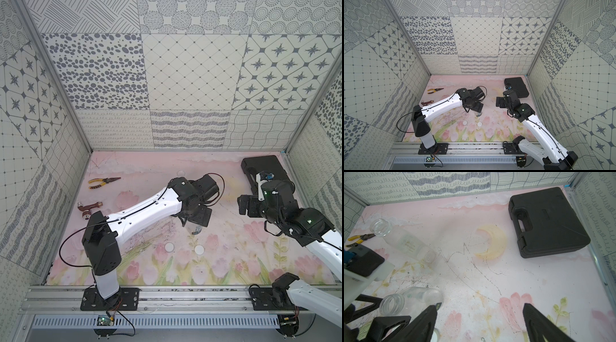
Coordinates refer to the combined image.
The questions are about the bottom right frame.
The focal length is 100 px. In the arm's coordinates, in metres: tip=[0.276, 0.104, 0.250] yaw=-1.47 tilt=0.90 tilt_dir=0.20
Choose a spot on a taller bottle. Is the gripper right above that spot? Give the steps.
Taller bottle: pixel (403, 241)
Where the gripper would land: (488, 304)
Error right in the image ≈ -0.223 m
Error up in the image ≈ 0.146 m
Image right, in the arm's axes = (cos(yaw), sin(yaw)) = (cos(-1.47), sin(-1.47)) = (0.101, -0.995)
Image up, in the arm's axes = (-sin(yaw), cos(yaw)) = (0.995, 0.101)
Move = error right * image right + error up * image up = -0.223 * (0.101, -0.995) + 0.146 * (0.995, 0.101) = (0.123, 0.237) m
New position = tip + move = (0.276, 0.104) + (0.123, 0.237) = (0.399, 0.341) m
Length of the move = sqrt(0.123^2 + 0.237^2) = 0.267 m
Lined up (within 0.02 m)? 0.267 >= 0.02, so no
